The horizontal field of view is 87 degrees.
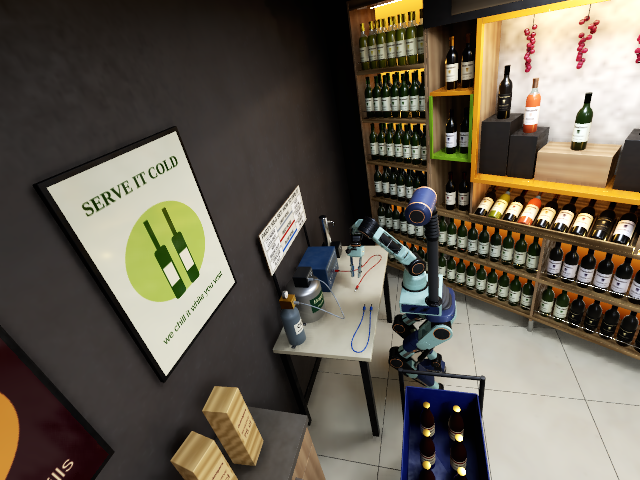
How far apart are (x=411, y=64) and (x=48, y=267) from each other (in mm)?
2293

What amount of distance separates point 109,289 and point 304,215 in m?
1.526

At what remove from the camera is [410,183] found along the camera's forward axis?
2.762 m

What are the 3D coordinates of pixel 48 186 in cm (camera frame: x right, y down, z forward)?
(-63.8, -12.6, 78.8)

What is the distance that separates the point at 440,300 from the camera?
178.7 cm

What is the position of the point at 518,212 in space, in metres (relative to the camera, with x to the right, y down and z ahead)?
(1.315, -0.182, 2.222)

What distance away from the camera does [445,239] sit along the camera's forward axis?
278.5 centimetres

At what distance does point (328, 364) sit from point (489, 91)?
2.233m

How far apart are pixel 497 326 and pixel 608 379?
70.6cm

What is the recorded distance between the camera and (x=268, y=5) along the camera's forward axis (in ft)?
6.414

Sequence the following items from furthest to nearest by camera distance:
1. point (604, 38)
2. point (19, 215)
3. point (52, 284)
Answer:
point (604, 38), point (52, 284), point (19, 215)

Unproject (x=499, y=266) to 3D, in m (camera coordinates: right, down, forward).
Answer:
(1.327, 0.196, 2.481)

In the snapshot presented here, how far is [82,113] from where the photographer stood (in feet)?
2.913

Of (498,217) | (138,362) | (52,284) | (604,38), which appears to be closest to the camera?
(52,284)

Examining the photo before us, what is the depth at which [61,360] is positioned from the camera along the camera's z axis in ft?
2.705

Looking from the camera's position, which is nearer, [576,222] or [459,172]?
[576,222]

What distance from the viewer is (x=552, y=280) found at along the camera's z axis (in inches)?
88.99

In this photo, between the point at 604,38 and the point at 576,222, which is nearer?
the point at 604,38

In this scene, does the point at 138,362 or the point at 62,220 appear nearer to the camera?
the point at 62,220

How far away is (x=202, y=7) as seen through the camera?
1.376m

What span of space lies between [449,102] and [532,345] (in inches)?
73.84

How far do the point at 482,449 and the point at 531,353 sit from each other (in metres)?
1.428

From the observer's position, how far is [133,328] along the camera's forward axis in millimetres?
1003
